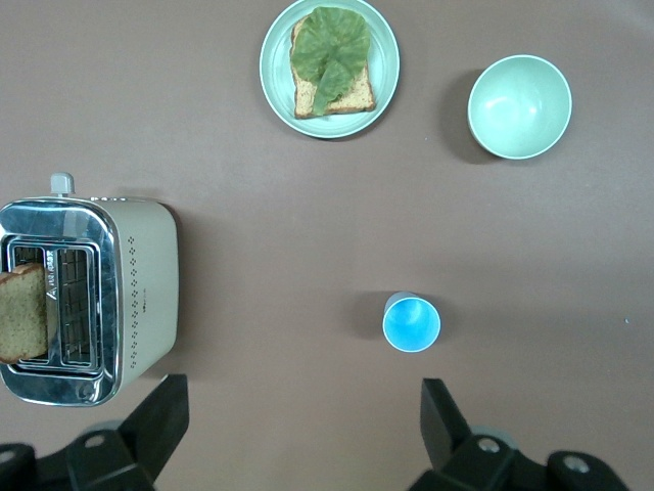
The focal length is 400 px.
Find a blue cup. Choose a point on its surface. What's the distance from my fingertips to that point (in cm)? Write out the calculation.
Where the fingertips would meet: pixel (305, 399), depth ≈ 16.4 cm
Blue cup: pixel (412, 321), depth ≈ 59.5 cm
Ahead = object depth - fingertip depth = 59.5 - 16.4 = 43.1 cm
Right of the fingertips ≈ 13.4 cm
Down from the fingertips ≈ 4.5 cm
Straight-line distance = sqrt(ahead^2 + right^2 + down^2) = sqrt(43.1^2 + 13.4^2 + 4.5^2) = 45.4 cm
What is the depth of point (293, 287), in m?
0.626
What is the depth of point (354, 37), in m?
0.552
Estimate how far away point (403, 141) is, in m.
0.591
